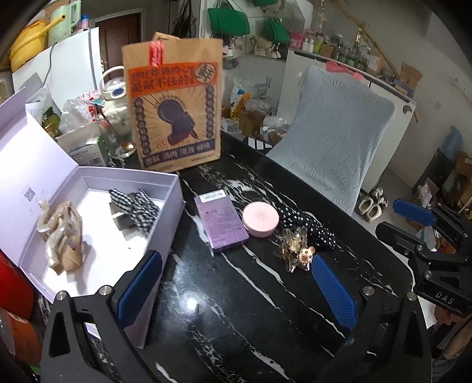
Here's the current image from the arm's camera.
The lilac box located at (225, 230) measures 2.0 inches across.
The camera sees the lilac box located at (225, 230) at a depth of 9.2 inches.
The estimated distance from the lilac box located at (225, 230) to the black polka-dot scrunchie located at (291, 218) is 3.8 inches.
The black polka-dot scrunchie located at (291, 218) lies at roughly 9.9 inches from the camera.
